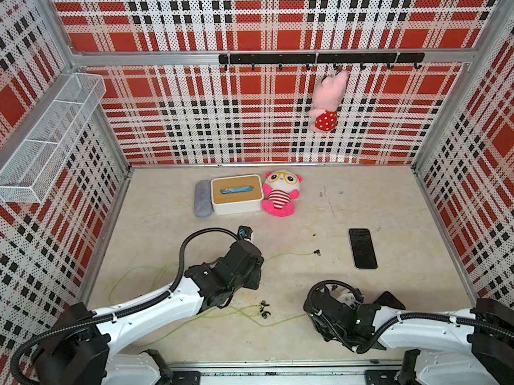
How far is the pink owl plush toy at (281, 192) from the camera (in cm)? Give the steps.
Edge pixels: (279, 217), (283, 168)
Physical size ≈ 17.9 cm
Apparent size = √((283 − 279)² + (217 − 168)²) = 49 px
Focal length ≈ 310 px
Distance from the camera = focal length × physical size / apparent size = 310 × 17.9 / 49 = 113.2 cm
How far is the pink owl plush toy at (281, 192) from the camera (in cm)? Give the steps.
Edge pixels: (263, 191), (299, 194)
Physical size ≈ 12.3 cm
Apparent size = √((299 − 263)² + (194 − 191)²) = 36 px
Distance from the camera = focal length × physical size / apparent size = 310 × 12.3 / 36 = 105.9 cm
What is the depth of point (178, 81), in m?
0.997
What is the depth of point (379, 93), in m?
1.042
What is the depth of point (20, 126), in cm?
73.4
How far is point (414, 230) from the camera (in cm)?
104.3
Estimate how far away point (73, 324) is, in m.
0.431
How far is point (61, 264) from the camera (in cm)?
88.2
